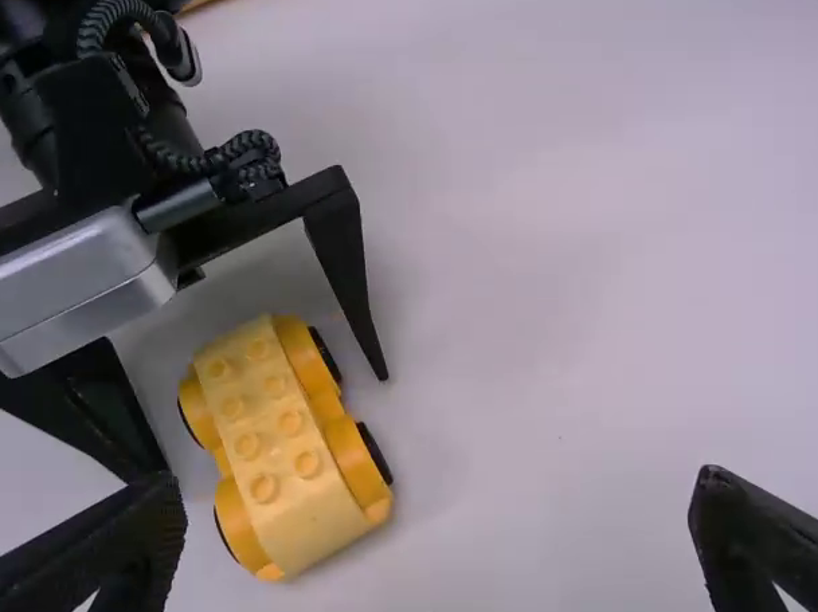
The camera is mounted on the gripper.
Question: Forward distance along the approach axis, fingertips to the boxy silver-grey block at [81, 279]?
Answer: 40 millimetres

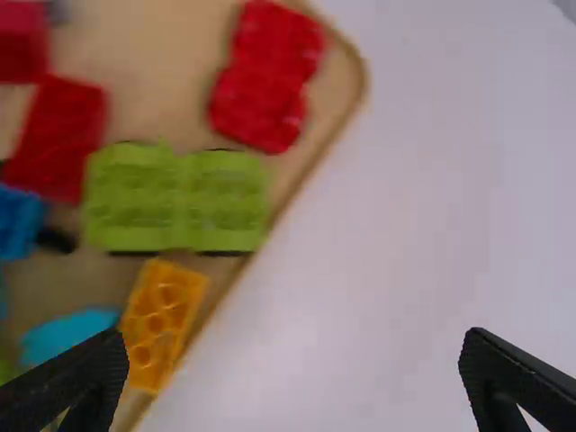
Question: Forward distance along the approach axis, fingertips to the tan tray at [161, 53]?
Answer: 175 millimetres

